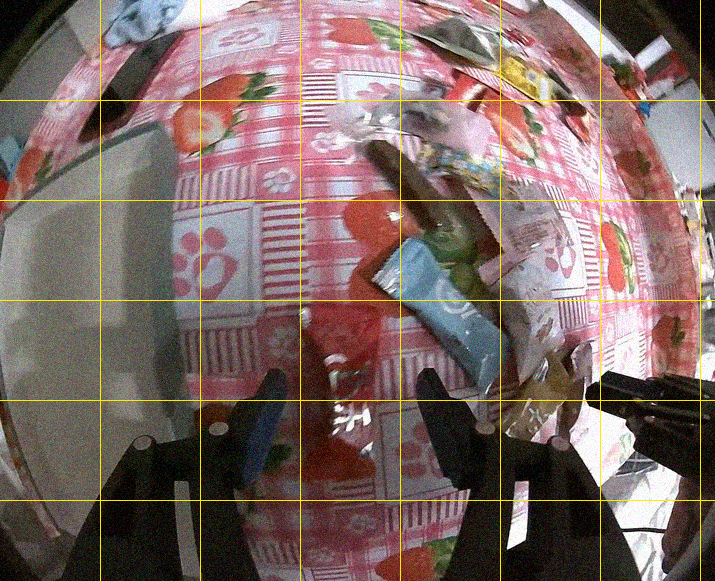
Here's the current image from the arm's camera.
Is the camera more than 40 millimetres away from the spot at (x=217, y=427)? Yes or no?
Yes.
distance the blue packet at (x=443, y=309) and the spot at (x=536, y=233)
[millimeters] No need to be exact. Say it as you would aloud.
One hundred ten millimetres.
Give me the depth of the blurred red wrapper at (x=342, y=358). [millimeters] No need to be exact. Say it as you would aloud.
One hundred forty-six millimetres.
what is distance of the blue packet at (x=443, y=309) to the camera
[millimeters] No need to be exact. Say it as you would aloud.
One hundred sixty millimetres.
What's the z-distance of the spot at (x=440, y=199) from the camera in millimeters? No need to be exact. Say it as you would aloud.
One hundred sixty-seven millimetres.
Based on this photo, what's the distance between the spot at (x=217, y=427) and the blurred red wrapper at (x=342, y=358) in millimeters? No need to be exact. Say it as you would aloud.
Eighty-four millimetres.
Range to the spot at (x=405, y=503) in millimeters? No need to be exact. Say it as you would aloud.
One hundred forty-eight millimetres.
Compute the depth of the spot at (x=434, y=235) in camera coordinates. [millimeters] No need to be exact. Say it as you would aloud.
One hundred sixty-four millimetres.
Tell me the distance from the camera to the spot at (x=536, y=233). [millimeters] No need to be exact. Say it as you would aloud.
One hundred seventy-seven millimetres.
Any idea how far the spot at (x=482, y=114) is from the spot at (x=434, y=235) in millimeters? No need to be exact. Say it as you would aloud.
One hundred forty-five millimetres.
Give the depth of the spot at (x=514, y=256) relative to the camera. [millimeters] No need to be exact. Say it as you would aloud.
One hundred seventy millimetres.
